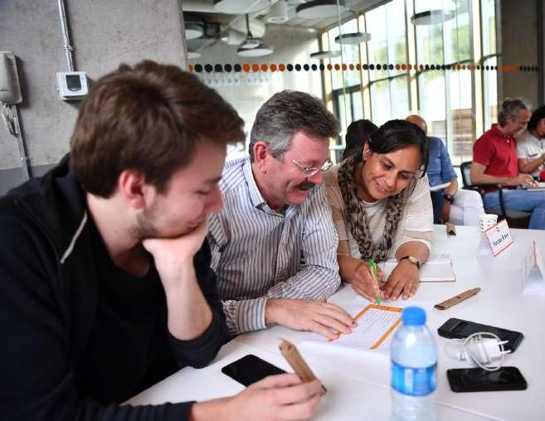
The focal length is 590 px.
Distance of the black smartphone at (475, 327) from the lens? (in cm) around 109.5 centimetres
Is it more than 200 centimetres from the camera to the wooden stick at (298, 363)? no
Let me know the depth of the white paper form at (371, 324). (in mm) around 1148 millimetres
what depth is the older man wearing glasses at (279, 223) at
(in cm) around 135.1 centimetres
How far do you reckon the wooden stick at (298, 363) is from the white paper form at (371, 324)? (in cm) around 32.1 centimetres
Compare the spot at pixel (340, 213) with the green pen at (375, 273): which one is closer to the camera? the green pen at (375, 273)
